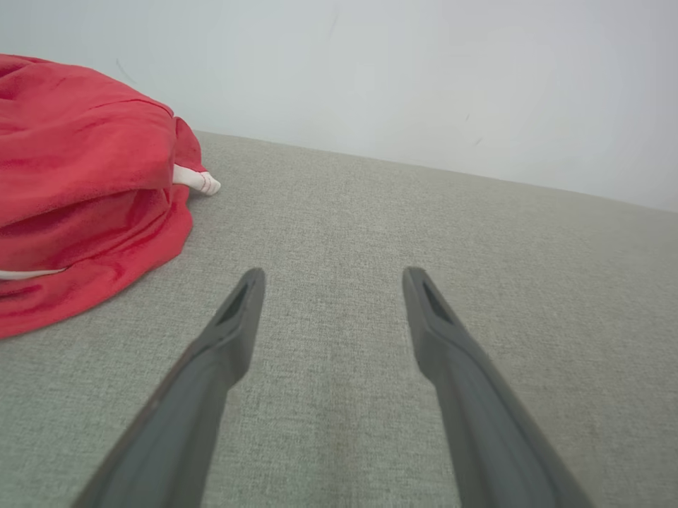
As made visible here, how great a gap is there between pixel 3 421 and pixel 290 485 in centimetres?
13.6

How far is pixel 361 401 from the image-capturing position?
17.9cm

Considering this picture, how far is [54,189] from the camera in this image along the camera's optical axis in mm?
164

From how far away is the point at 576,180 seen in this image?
2.193 feet

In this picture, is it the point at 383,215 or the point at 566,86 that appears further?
the point at 566,86

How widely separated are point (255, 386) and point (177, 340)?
5.2cm

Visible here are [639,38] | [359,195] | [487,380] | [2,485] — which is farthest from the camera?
[639,38]

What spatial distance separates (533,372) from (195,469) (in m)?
0.210

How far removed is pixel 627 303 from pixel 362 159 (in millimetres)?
305

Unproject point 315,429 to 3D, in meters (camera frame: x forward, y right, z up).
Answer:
(0.165, -0.011, -0.087)

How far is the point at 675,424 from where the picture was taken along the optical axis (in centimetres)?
19.6

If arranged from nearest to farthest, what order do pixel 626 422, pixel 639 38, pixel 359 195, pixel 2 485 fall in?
pixel 2 485
pixel 626 422
pixel 359 195
pixel 639 38

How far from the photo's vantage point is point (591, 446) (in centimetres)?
18.0

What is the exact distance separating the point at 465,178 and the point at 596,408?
31.1 centimetres

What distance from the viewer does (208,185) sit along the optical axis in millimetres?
289

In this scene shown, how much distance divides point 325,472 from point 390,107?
22.94 inches

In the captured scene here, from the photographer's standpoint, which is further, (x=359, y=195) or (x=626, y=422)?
(x=359, y=195)

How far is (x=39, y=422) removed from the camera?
14.6 centimetres

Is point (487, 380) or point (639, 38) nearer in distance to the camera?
point (487, 380)

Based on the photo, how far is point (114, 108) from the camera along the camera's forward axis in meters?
0.209

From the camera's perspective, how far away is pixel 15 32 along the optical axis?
53.2 centimetres

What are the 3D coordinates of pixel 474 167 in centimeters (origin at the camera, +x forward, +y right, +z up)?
(65.6, 25.5, 16.3)

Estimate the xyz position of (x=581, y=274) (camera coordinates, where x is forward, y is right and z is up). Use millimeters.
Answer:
(293, 208, -17)
